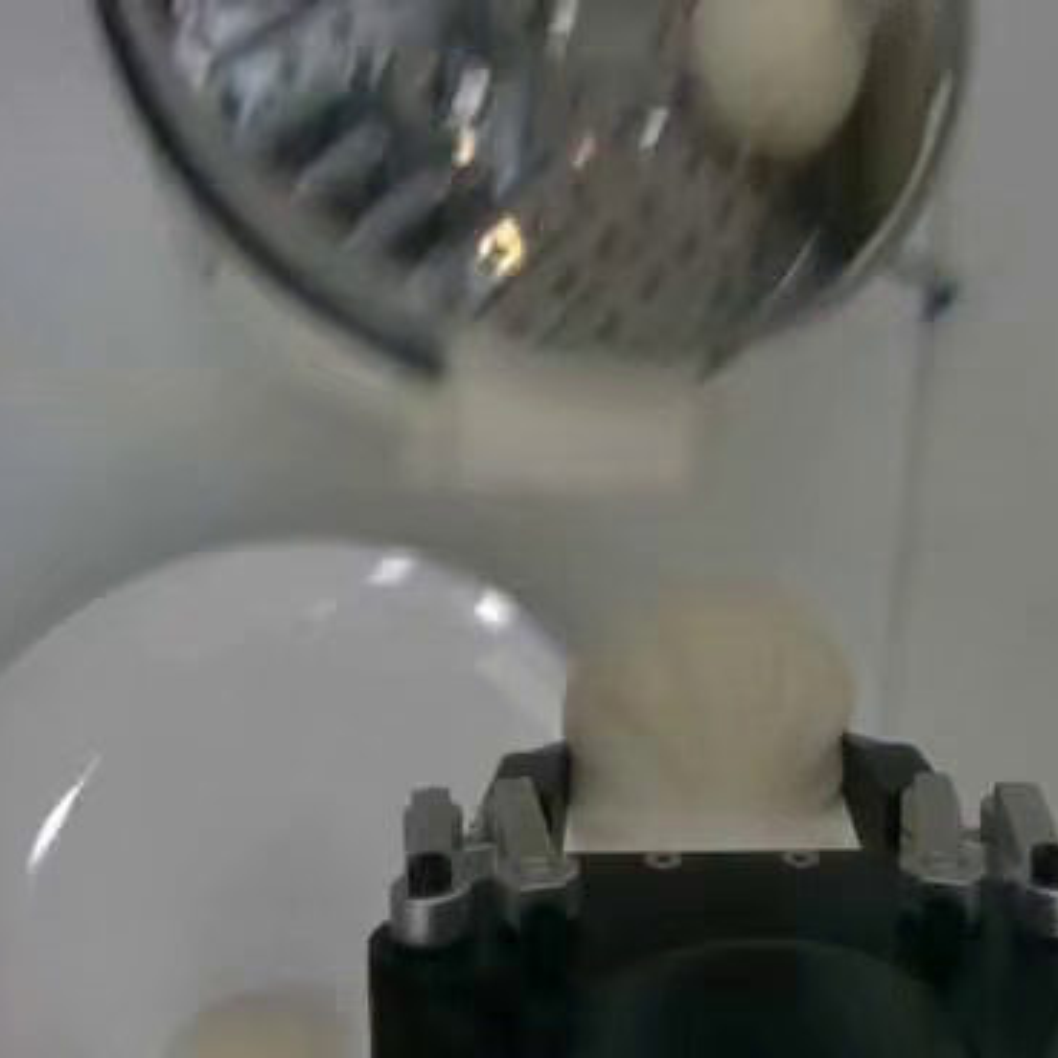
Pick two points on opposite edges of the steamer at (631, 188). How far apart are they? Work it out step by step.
True span ≈ 24.8 cm
Endpoints: (185, 188), (927, 188)
Span in the image = 927 - 185 = 742 px
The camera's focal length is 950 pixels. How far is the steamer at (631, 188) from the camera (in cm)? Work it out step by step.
Distance from the camera = focal length · true span / span in the image = 950 · 24.8 / 742 = 31.8 cm
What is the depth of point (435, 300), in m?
0.334
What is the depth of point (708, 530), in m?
0.540
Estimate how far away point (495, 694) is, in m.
0.473
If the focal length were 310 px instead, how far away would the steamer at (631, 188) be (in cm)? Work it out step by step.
Distance from the camera = focal length · true span / span in the image = 310 · 24.8 / 742 = 10.4 cm
